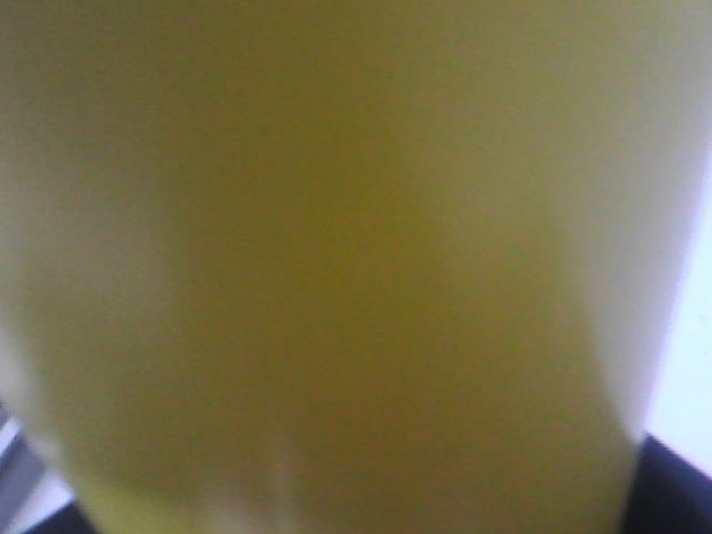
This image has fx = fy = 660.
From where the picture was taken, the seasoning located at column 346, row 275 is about 5.8 cm away.
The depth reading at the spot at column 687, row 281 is 20.3 cm.
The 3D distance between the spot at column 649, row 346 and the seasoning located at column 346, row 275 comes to 14.4 cm.
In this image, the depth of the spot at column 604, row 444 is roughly 9.7 cm.
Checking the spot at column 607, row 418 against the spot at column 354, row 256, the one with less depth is the spot at column 354, row 256.
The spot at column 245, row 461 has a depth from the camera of 6.1 cm.
